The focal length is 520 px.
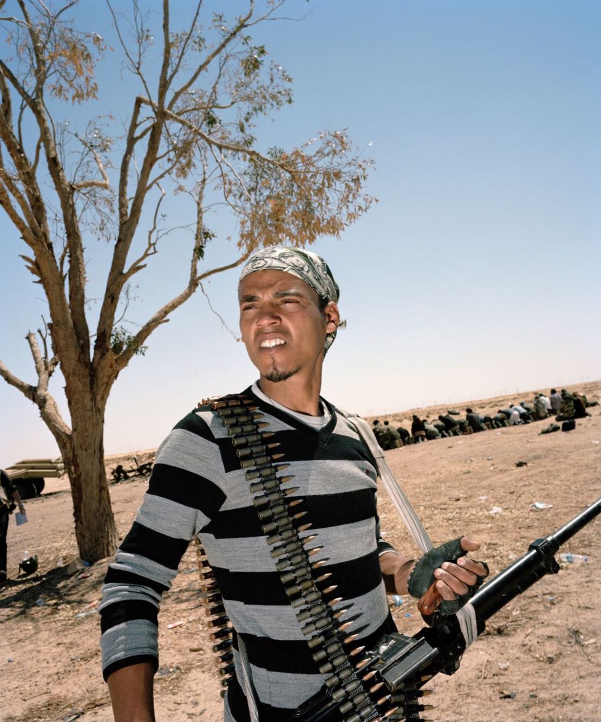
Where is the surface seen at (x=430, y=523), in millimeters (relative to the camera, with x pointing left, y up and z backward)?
(-2112, -2635, -8453)

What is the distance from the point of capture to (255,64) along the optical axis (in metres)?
11.0

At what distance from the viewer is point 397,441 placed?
2066cm

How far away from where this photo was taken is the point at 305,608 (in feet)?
5.41

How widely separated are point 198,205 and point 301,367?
10.8 meters

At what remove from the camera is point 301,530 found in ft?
5.68

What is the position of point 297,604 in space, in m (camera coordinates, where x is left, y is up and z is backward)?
(0.01, -0.77, -1.65)

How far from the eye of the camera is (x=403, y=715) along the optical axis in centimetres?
174

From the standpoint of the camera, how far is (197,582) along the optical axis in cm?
745

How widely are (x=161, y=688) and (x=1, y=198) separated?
7.58m

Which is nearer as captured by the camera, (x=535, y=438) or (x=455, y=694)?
(x=455, y=694)

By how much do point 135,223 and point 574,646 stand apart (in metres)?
8.98

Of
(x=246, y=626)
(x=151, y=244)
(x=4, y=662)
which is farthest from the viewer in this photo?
(x=151, y=244)

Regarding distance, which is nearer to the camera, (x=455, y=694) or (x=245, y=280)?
(x=245, y=280)

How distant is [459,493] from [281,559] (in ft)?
30.6

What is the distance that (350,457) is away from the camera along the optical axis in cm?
194

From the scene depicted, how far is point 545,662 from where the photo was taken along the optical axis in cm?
410

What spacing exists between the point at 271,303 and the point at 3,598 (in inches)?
351

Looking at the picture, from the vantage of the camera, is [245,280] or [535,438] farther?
[535,438]

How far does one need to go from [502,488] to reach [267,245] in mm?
6765

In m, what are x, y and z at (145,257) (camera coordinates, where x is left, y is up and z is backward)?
(2.97, 1.98, -9.98)

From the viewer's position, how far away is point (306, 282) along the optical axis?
2076 mm

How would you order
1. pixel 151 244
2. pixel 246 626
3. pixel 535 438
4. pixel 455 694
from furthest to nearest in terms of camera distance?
pixel 535 438 > pixel 151 244 > pixel 455 694 > pixel 246 626
